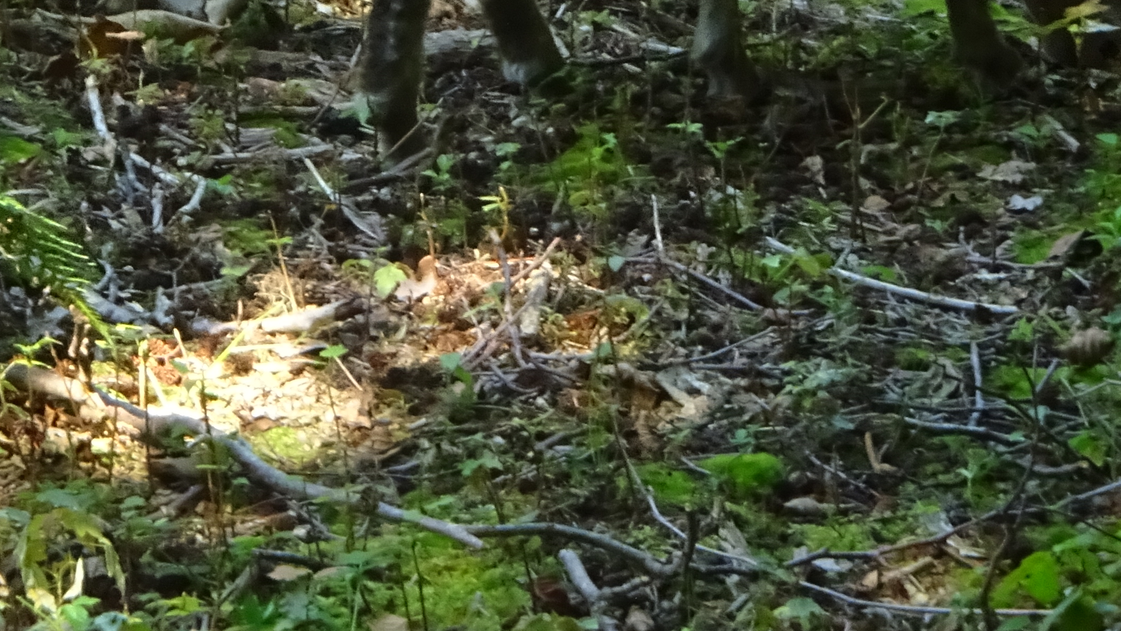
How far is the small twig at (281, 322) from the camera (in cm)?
944.9
